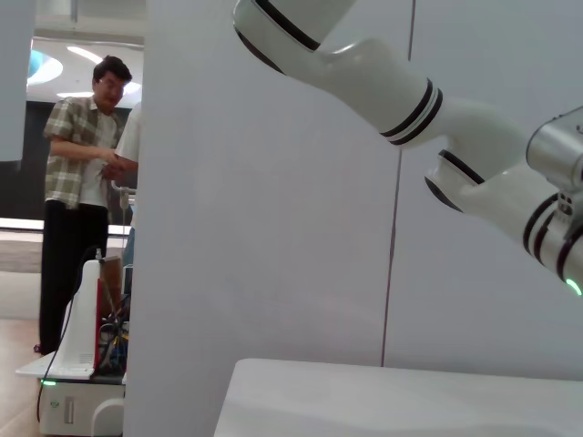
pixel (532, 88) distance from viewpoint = 724 mm
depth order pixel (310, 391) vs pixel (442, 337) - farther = Pixel (442, 337)
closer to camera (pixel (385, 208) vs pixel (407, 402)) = Pixel (407, 402)
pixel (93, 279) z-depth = 2193 mm
